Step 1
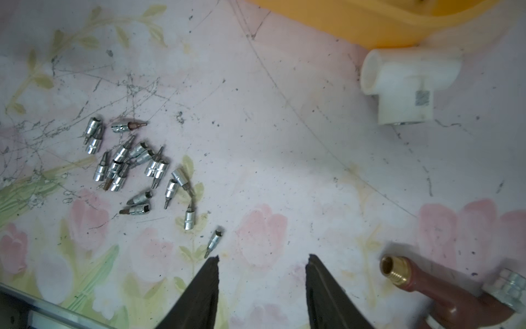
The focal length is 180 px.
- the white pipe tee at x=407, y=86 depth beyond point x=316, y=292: 2.7 inches.
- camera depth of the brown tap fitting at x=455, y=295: 6.4 inches.
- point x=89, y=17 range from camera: 8.4 inches.
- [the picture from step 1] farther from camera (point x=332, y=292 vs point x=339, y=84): Point x=339, y=84.
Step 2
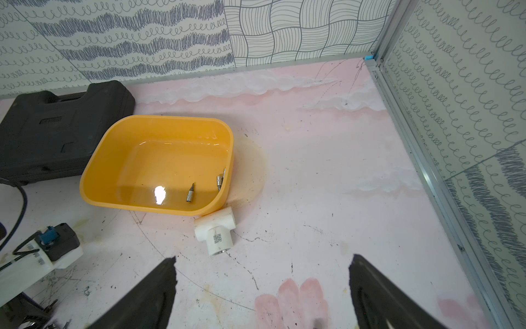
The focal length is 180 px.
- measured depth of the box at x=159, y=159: 14.9 inches.
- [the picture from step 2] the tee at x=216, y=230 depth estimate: 10.9 inches.
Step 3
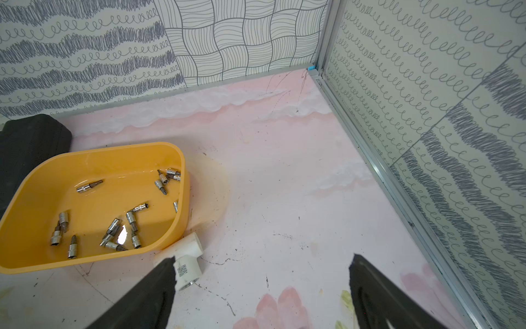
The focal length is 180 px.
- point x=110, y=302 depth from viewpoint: 10.2 inches.
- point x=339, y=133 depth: 16.0 inches.
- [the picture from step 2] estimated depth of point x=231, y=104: 17.1 inches.
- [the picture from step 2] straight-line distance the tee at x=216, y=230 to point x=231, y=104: 10.7 inches.
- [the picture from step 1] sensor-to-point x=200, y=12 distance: 7.7 inches.
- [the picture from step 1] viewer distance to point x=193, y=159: 8.2 inches.
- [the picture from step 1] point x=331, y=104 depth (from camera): 7.3 inches.
